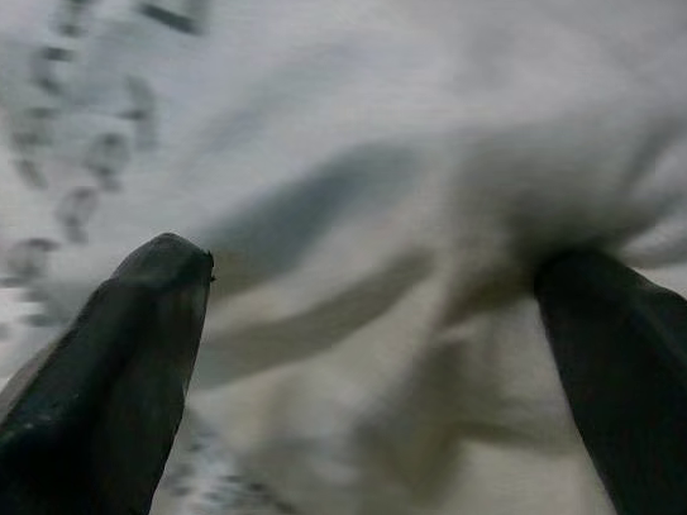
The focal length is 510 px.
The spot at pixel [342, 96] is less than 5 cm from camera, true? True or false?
False
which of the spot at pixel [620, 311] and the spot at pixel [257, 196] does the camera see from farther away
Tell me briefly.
My answer is the spot at pixel [257, 196].
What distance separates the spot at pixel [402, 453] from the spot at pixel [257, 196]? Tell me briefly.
roughly 6 cm
